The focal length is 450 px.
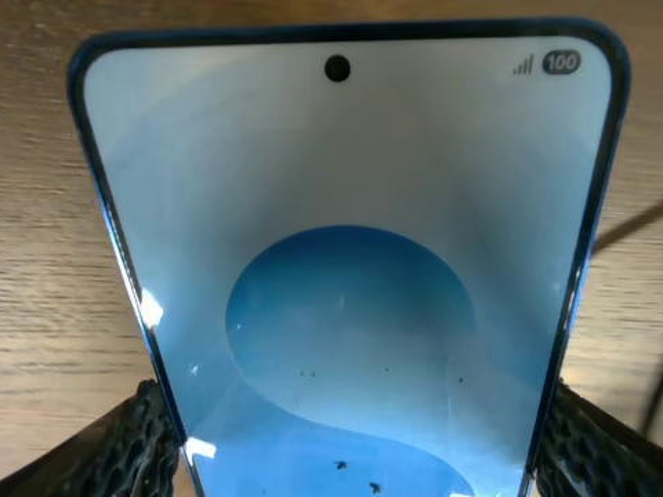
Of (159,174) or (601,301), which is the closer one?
(159,174)

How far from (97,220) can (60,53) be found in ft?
0.164

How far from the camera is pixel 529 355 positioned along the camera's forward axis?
0.077m

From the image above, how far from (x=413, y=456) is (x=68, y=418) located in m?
0.163

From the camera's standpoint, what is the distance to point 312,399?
0.086 meters

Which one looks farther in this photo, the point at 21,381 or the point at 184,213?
the point at 21,381

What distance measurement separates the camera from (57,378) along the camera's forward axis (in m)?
0.181

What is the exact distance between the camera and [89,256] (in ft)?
0.511

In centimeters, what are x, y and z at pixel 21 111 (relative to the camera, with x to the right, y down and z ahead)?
(-8.9, -4.0, 13.4)

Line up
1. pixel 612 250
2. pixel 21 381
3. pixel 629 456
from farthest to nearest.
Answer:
pixel 21 381 → pixel 612 250 → pixel 629 456

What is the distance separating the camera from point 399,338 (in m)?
0.078

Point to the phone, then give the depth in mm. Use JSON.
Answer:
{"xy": [346, 276], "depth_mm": 73}

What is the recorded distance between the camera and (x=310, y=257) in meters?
0.072

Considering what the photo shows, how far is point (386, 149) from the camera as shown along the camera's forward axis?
6.3 centimetres

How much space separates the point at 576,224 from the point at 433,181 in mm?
23

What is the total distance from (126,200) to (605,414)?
0.085m

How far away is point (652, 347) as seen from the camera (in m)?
0.172

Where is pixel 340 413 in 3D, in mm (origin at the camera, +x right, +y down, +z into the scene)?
(2, 32, 87)
